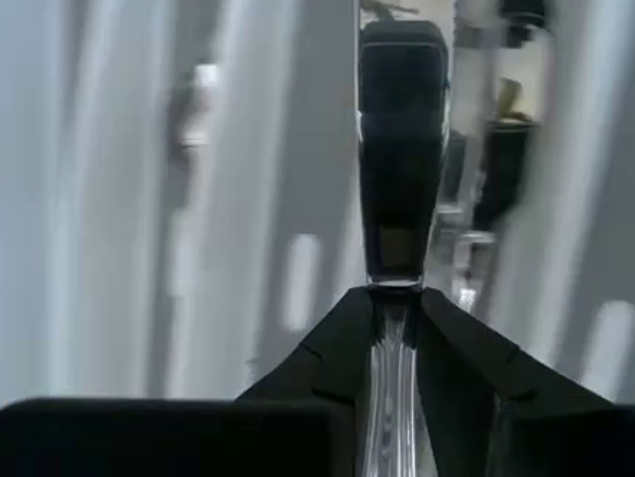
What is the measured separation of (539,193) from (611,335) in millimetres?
55

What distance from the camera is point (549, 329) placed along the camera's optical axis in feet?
0.507

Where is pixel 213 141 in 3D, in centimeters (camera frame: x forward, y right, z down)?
(18.3, -4.0, -3.8)

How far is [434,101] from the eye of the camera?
88 mm

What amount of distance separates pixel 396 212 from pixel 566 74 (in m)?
0.094

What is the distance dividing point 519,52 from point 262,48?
0.089 meters

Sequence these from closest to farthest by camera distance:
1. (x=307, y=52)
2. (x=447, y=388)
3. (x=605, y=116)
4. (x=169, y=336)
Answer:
(x=447, y=388) < (x=605, y=116) < (x=307, y=52) < (x=169, y=336)

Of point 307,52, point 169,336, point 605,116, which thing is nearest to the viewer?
point 605,116

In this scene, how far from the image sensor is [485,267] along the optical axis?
0.159 meters

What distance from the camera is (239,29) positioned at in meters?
0.174

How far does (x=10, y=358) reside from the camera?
0.233m

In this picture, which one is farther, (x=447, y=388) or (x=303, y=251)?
(x=303, y=251)

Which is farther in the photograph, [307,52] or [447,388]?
[307,52]

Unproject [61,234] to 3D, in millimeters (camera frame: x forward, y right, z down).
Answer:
(240, -128, -2)

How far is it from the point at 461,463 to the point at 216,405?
5.4 cm

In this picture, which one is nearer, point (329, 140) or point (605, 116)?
point (605, 116)

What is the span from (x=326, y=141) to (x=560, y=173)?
0.080m

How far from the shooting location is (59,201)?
0.236 meters

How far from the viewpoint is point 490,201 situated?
156 mm

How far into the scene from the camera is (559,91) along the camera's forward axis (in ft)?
0.477

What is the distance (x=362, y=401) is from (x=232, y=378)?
0.463 feet

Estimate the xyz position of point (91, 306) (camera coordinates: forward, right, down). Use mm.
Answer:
(207, -98, 29)

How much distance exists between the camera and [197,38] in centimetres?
18.2
